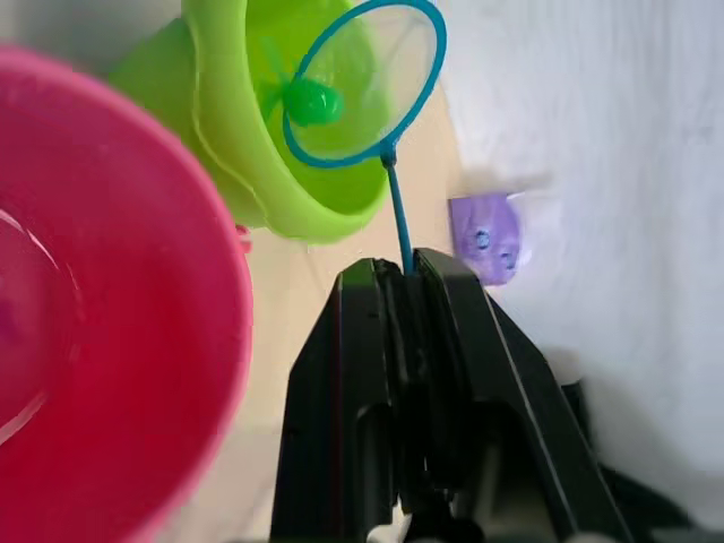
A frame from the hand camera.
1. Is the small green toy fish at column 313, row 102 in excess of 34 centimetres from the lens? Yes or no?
no
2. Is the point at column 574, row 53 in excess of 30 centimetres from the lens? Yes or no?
yes
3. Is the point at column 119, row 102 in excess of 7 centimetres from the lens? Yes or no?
yes
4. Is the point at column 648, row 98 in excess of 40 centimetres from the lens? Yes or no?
yes
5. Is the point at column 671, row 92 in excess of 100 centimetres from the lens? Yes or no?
no
